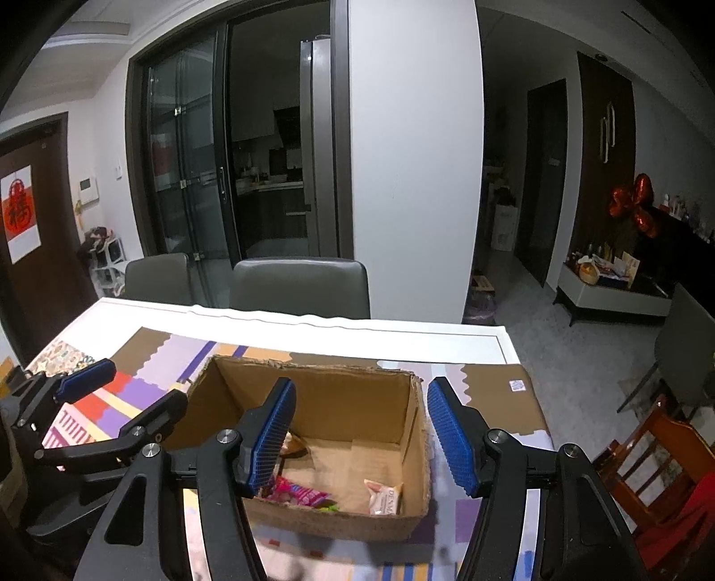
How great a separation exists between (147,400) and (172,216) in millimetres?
1607

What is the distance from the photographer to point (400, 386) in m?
0.273

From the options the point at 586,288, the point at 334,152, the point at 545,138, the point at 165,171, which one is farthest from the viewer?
the point at 545,138

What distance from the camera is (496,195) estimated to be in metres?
2.956

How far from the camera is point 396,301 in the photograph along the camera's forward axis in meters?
1.444

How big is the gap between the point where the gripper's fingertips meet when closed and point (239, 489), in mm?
78

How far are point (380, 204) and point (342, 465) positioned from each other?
1.112 m

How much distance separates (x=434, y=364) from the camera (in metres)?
0.485

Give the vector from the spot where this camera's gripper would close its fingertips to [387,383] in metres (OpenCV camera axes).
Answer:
(0.025, 0.040, 0.143)

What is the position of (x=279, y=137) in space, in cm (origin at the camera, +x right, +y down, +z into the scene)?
(-107.8, -222.4, 298.4)

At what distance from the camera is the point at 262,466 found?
73 mm

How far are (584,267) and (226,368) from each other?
2.239m

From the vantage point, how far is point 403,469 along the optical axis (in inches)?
11.76

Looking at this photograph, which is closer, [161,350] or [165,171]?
[161,350]

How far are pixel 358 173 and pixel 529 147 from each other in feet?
8.178

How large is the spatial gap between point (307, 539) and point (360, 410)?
0.175m

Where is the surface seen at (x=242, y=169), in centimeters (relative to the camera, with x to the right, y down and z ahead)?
(-166.3, -193.6, 323.7)

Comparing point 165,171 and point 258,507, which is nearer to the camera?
point 258,507

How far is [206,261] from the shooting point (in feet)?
5.337

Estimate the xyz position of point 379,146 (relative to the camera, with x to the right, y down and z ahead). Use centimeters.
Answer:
(7.7, -70.1, 105.3)

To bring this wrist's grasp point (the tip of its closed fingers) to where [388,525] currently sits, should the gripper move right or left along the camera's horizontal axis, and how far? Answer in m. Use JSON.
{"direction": "right", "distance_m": 0.019}

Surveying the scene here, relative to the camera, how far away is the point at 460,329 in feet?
1.886

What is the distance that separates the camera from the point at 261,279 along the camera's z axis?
26.24 inches

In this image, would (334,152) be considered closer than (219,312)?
No

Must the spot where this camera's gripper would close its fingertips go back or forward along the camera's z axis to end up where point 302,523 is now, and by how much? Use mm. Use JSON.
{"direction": "forward", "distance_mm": 50}

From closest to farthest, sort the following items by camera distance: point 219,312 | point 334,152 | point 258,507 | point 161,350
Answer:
1. point 258,507
2. point 161,350
3. point 219,312
4. point 334,152

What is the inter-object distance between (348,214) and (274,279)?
2.299 feet
